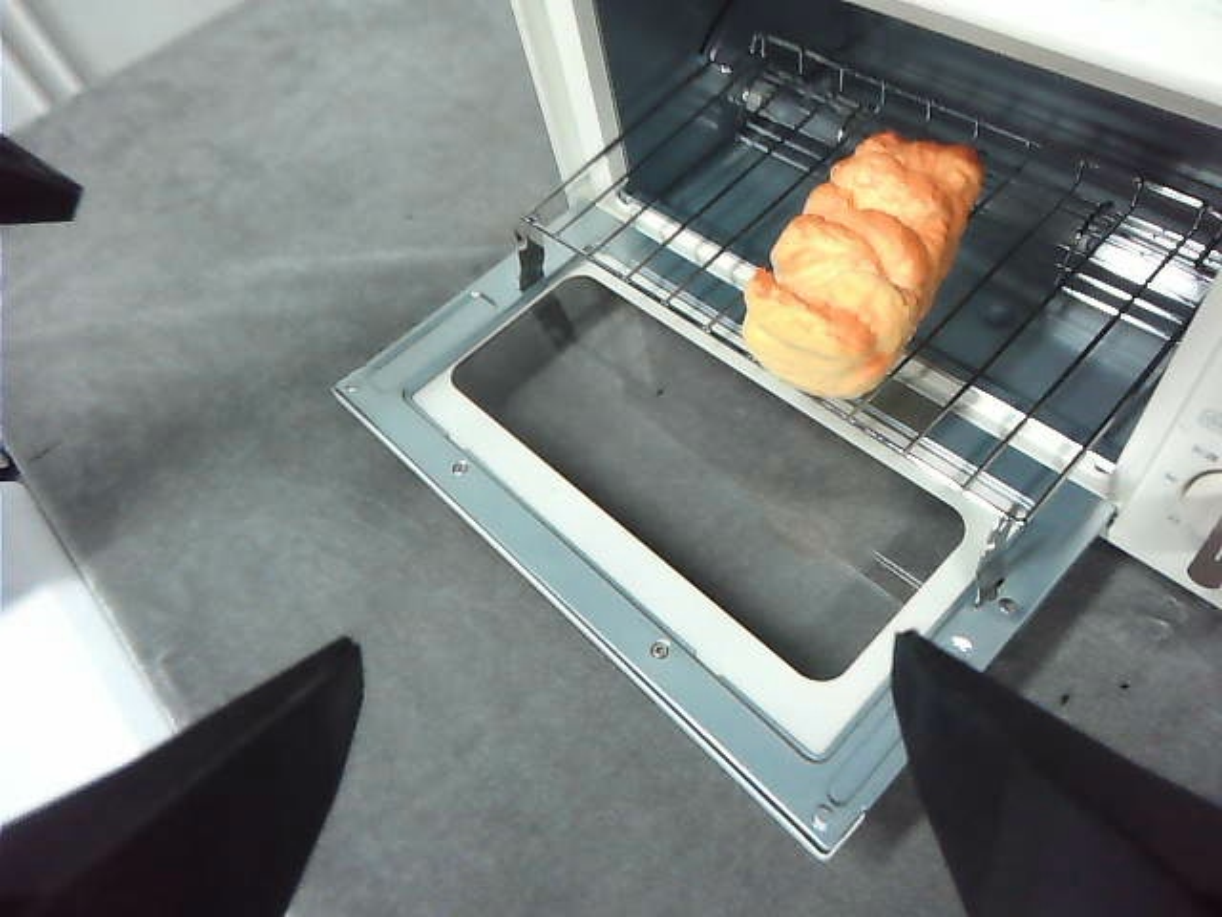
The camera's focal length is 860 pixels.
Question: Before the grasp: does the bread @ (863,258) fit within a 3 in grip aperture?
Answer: Yes

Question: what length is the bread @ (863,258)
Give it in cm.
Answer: 10 cm

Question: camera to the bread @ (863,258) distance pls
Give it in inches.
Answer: 11 in

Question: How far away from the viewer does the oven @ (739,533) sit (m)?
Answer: 0.38 m

